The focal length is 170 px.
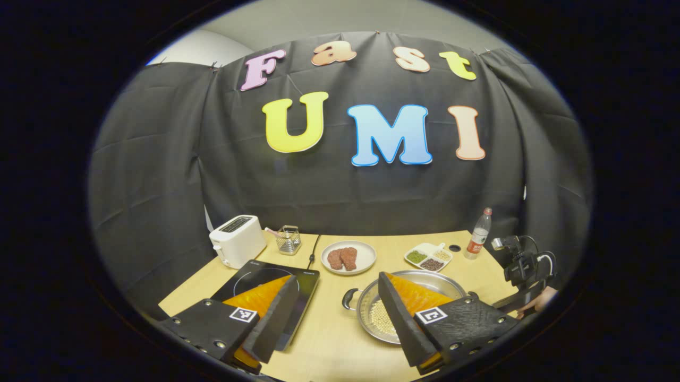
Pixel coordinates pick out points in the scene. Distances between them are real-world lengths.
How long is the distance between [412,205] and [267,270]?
727mm

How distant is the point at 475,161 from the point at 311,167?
34.44 inches

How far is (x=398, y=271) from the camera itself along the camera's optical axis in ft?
1.534

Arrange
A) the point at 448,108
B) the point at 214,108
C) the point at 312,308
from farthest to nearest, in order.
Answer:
the point at 214,108 > the point at 448,108 > the point at 312,308

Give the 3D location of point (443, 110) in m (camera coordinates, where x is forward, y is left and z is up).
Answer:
(0.626, -0.520, 0.481)

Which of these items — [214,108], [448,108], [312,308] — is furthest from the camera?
[214,108]

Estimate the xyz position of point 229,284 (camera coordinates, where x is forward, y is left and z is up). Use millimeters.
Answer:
(394, 361, -335)

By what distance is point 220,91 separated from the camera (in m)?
0.728

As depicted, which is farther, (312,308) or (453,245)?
(453,245)

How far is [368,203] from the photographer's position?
828 millimetres

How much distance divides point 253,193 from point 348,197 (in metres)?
0.547

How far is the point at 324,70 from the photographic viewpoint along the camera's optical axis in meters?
0.655

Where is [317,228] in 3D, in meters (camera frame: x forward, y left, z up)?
(0.910, 0.119, -0.213)

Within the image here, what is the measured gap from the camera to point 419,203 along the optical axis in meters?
0.785

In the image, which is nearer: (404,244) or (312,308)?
(312,308)

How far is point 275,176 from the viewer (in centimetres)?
84.9

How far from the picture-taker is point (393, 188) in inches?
30.98

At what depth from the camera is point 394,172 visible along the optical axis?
2.505 feet

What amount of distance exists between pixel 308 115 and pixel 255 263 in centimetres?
77.4

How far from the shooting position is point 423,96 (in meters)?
0.625

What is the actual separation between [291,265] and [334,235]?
343 mm

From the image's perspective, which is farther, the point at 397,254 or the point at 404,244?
the point at 404,244

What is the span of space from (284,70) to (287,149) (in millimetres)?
559
